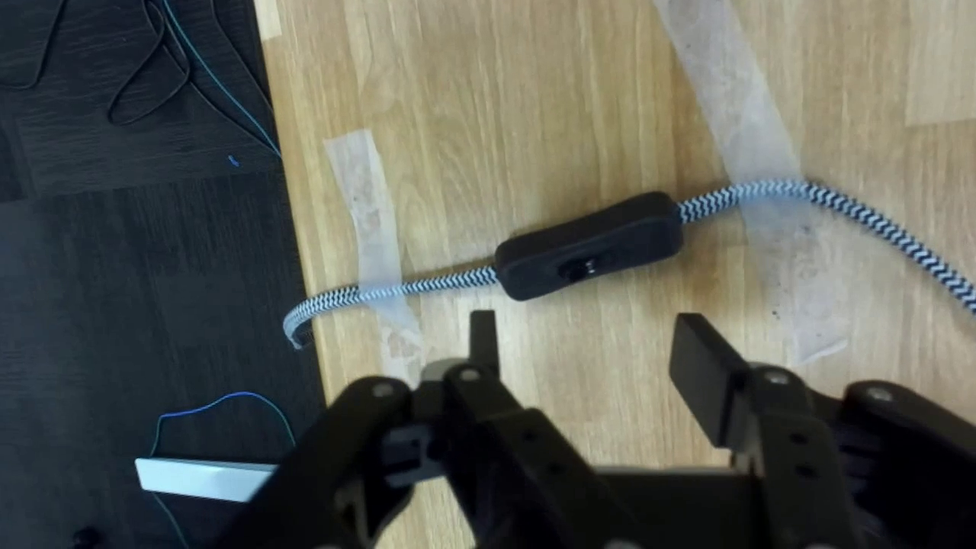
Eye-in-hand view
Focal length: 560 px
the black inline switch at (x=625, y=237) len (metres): 0.06
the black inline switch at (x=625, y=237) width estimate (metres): 0.02
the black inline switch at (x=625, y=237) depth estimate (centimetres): 16
